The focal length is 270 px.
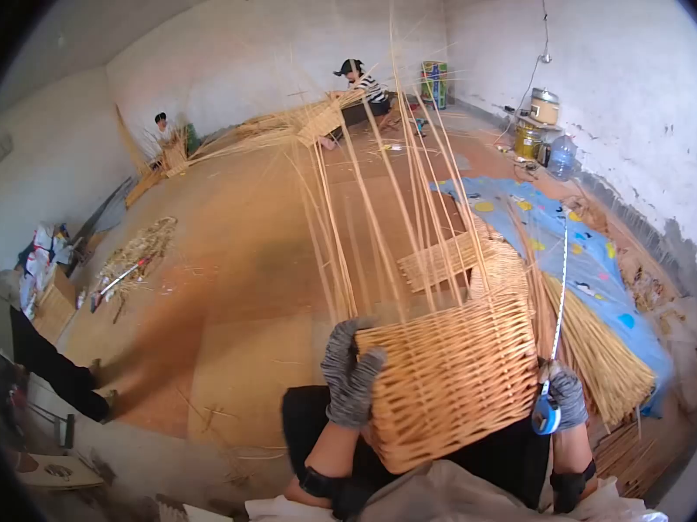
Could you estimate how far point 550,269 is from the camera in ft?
3.085

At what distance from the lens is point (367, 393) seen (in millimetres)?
264

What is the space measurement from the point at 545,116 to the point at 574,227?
40.60 inches

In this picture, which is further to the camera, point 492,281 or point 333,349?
point 492,281

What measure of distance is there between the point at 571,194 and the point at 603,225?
35.2cm

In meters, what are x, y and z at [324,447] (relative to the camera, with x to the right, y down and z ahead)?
(-0.034, 0.229, 0.271)

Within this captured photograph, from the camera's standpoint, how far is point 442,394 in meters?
0.286

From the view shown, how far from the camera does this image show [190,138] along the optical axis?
8.769 ft

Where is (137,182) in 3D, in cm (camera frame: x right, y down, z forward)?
(-309.8, -116.0, 288.2)

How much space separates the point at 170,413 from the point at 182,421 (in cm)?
7.4

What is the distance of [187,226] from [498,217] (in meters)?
2.104

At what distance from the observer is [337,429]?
0.886 feet

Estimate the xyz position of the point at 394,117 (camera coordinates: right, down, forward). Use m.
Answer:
(0.413, -1.346, 2.223)

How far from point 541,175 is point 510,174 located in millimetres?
273

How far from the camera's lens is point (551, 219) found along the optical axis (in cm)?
113.9

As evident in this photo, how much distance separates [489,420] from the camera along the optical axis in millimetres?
273

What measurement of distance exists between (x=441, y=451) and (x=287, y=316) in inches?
37.39

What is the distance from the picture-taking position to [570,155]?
4.519 ft

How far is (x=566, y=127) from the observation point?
4.379 ft

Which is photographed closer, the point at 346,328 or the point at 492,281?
the point at 346,328
